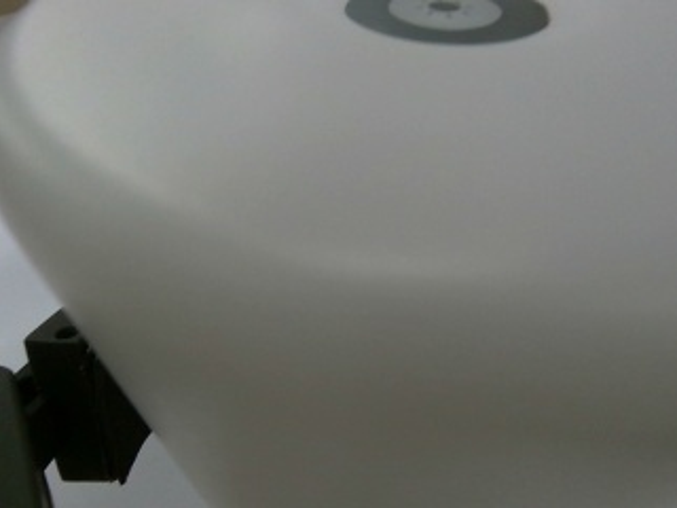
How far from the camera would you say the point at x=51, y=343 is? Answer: Close to 2.0 inches.
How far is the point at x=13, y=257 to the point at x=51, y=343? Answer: roughly 6.8 inches
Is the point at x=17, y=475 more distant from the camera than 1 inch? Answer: Yes.
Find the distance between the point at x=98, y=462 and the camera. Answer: Estimated at 2.2 inches.
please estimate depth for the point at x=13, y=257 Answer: It's roughly 7.5 inches from the lens.
